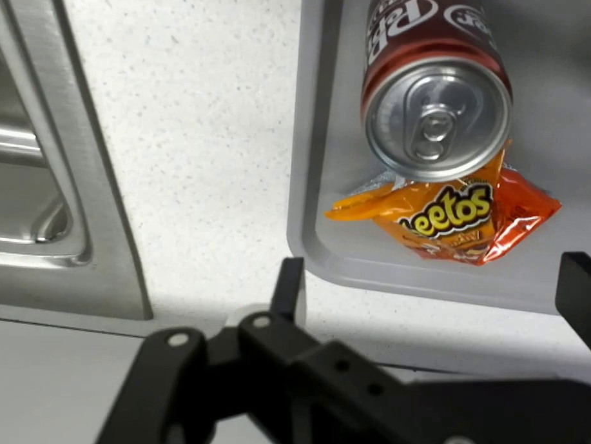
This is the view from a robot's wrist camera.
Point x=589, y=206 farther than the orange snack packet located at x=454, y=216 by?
5.4 centimeters

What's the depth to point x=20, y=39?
29.4 centimeters

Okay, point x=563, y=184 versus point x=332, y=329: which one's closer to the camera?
Point x=563, y=184

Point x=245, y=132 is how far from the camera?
31.6 centimeters

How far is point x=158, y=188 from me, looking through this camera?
36.5 centimeters

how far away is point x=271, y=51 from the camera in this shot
27.3 centimeters

